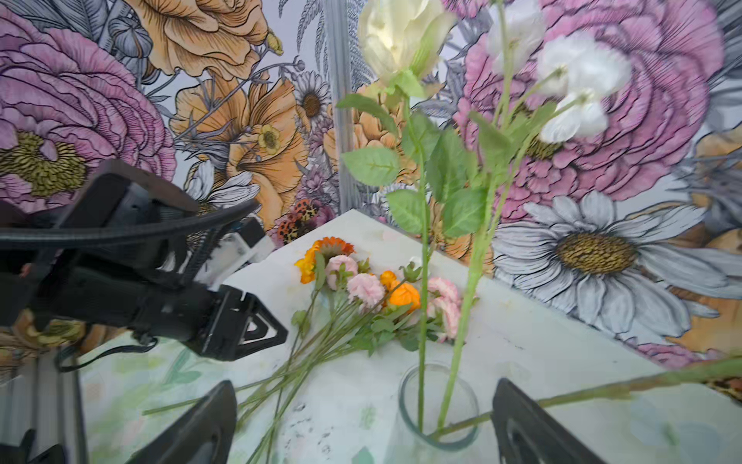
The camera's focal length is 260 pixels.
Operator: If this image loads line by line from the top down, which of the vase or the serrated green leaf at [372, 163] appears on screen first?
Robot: the serrated green leaf
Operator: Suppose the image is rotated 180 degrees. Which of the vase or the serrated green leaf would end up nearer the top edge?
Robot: the vase
